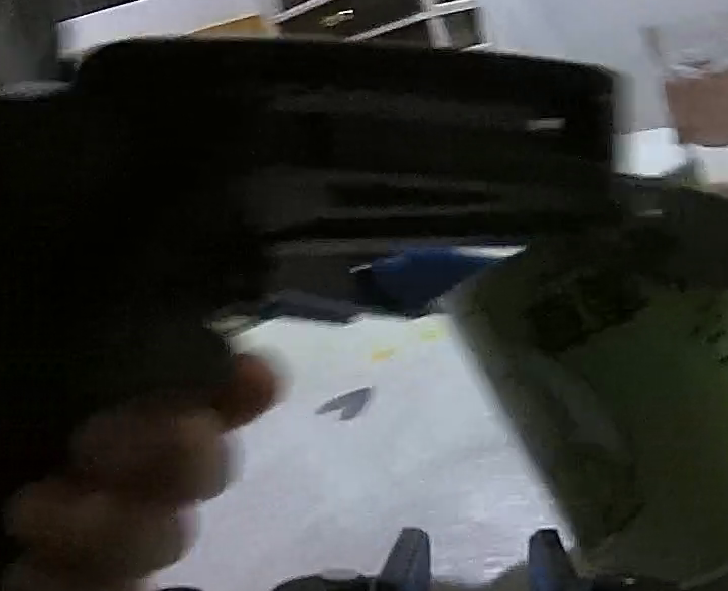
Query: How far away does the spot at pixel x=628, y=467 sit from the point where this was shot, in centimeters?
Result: Approx. 13.8 cm
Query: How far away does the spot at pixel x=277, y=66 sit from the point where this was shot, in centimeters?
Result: Approx. 9.1 cm
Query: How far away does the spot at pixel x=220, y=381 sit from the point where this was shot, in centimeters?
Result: Approx. 14.9 cm
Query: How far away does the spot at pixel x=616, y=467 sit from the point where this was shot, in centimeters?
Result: Approx. 13.9 cm
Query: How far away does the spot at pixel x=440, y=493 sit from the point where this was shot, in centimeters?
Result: Approx. 25.2 cm
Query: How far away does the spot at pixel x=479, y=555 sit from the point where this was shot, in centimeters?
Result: Approx. 21.3 cm
